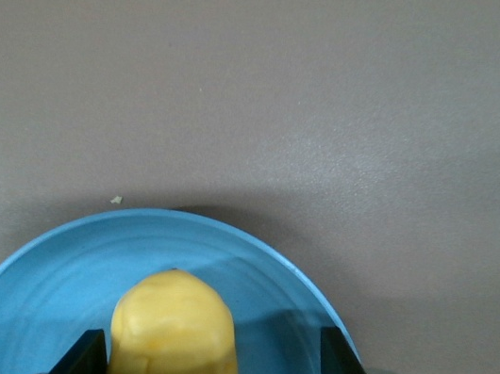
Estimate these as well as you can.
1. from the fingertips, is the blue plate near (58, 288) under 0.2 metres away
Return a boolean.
true
